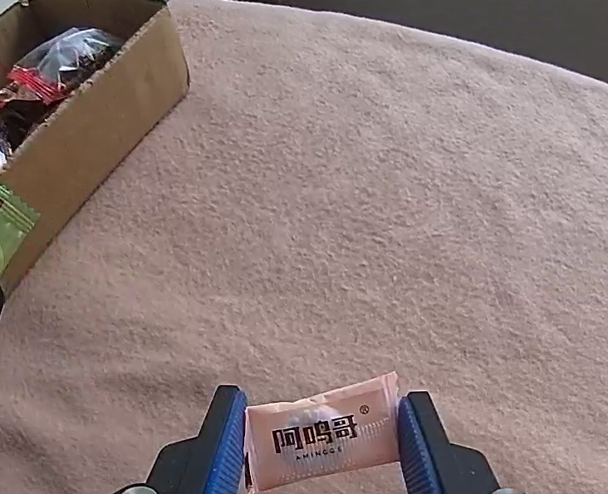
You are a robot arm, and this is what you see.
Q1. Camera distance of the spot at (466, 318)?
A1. I'd estimate 22.6 cm.

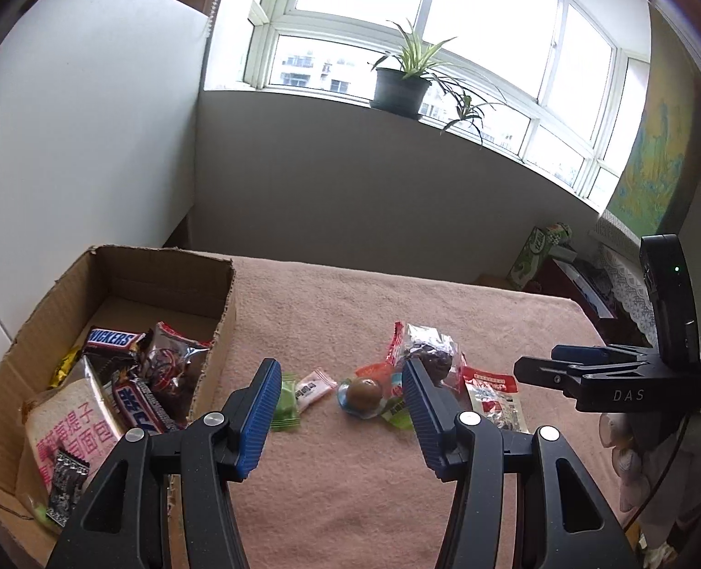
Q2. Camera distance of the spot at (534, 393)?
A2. I'd estimate 24.3 cm.

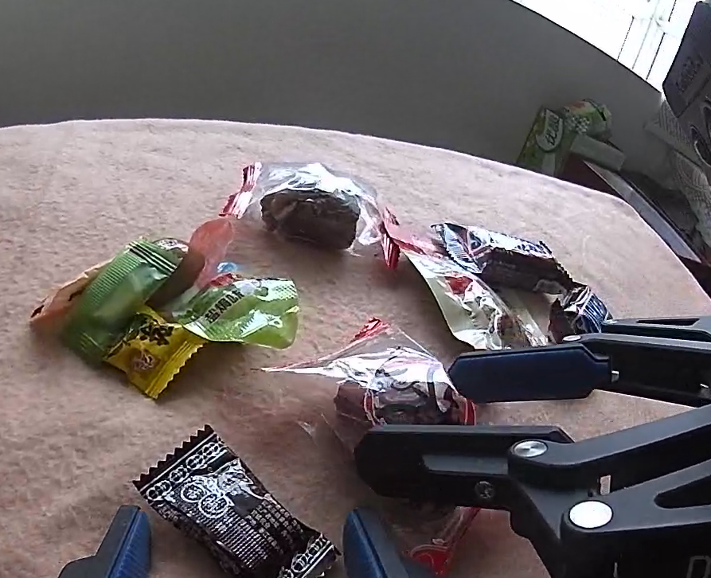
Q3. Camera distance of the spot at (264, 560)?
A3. I'd estimate 9.9 cm.

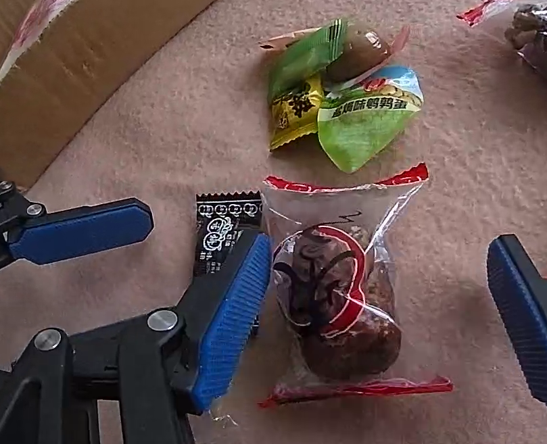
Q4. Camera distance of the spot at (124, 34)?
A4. I'd estimate 19.3 cm.

